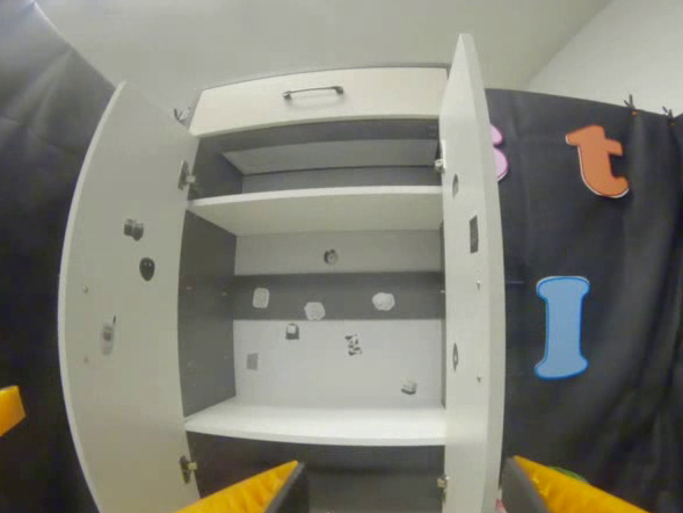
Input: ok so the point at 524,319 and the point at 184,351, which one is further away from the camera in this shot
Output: the point at 524,319
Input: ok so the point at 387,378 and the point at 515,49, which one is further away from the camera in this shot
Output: the point at 515,49
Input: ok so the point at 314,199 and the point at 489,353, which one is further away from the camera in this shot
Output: the point at 314,199
